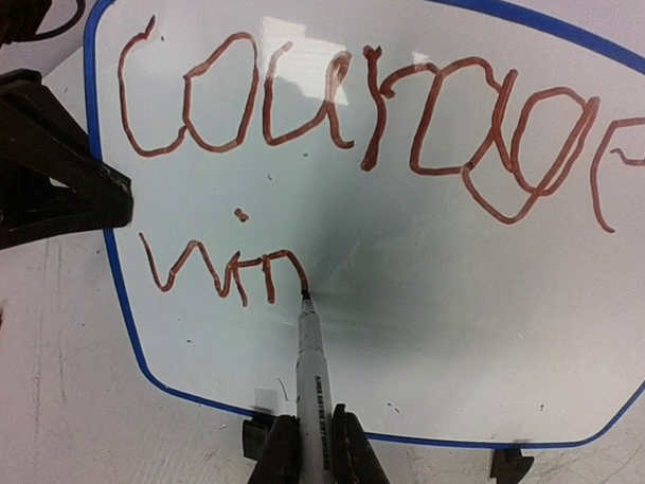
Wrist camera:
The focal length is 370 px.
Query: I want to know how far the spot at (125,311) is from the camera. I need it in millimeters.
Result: 166 millimeters
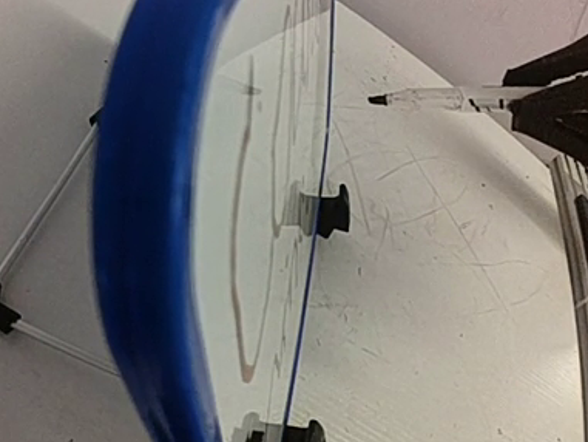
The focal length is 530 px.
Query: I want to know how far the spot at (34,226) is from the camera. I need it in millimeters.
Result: 237 millimeters
